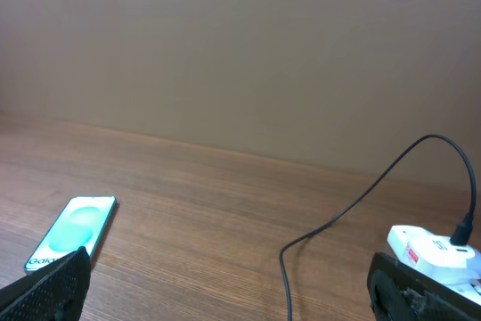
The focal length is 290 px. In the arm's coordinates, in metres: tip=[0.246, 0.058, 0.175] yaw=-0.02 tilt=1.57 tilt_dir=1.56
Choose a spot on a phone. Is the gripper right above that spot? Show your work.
Phone: at (81, 223)
Going straight down, the gripper lands: below the picture
Offset right in the picture: about -0.190 m
Offset up in the picture: about 0.239 m
Picture right, in the arm's axes = (cos(yaw), sin(yaw)) = (cos(-0.02), sin(-0.02)) = (1.000, -0.020)
Picture up, in the arm's axes = (-sin(yaw), cos(yaw)) = (0.020, 1.000)
Move = offset right * picture right + offset up * picture up = -0.190 * (1.000, -0.020) + 0.239 * (0.020, 1.000) = (-0.185, 0.243) m
New position = tip + move = (0.246, 0.058) + (-0.185, 0.243) = (0.061, 0.301) m
Length of the move = sqrt((-0.185)^2 + 0.243^2) = 0.305 m
Lined up (within 0.02 m)? 0.305 >= 0.02, so no
